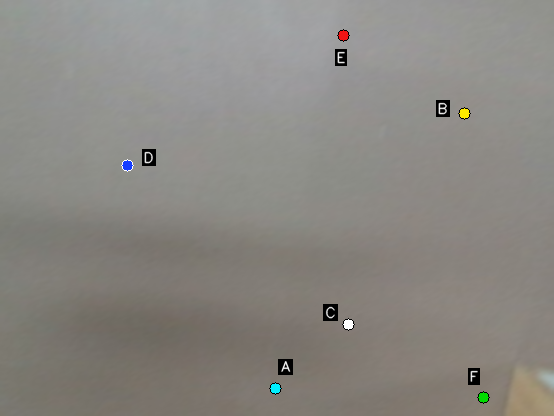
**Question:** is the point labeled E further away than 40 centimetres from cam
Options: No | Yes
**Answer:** Yes

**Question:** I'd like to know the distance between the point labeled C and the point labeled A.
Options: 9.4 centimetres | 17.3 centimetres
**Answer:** 9.4 centimetres

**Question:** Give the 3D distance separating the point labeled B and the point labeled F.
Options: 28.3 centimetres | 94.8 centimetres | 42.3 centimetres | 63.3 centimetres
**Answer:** 28.3 centimetres

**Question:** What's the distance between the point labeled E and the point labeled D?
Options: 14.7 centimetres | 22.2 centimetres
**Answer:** 22.2 centimetres

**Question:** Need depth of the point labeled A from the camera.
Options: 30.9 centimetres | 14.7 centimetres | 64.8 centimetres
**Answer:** 64.8 centimetres

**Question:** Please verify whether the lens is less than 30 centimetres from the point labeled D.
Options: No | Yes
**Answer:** No

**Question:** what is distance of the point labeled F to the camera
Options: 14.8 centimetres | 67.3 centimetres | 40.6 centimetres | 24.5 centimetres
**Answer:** 67.3 centimetres

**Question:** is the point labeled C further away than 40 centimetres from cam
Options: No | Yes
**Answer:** Yes

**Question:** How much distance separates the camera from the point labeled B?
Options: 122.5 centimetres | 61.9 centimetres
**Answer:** 61.9 centimetres

